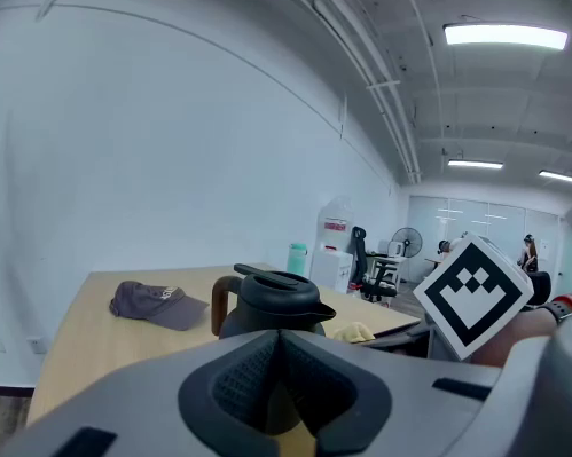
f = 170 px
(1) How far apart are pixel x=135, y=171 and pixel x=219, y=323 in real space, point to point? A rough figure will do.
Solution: Approximately 84cm.
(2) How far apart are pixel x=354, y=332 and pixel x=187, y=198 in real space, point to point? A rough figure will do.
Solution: Approximately 94cm.
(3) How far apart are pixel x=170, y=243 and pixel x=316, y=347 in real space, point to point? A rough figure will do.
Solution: Approximately 95cm.
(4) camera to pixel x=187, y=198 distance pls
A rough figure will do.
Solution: Around 85cm.
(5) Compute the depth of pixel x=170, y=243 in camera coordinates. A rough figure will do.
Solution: Maybe 80cm.
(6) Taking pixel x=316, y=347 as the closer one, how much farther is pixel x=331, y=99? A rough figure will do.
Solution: I'd say 166cm.
